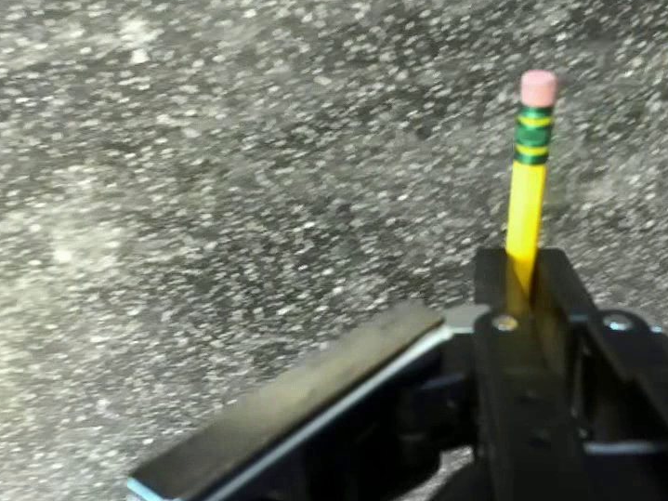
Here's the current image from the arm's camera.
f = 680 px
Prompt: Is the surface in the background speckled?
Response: Yes, the surface is covered in light and dark speckles.

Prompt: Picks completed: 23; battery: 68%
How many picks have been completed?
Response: 23 picks

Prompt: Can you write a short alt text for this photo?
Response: A black gripper holds a yellow pencil with a pink eraser above a speckled grey surface.

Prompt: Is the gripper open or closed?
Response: The gripper appears to be closed around the object it is holding.

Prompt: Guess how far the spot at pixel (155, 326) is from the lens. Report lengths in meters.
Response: 0.317 m

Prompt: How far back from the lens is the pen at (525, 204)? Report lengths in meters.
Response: 0.148 m

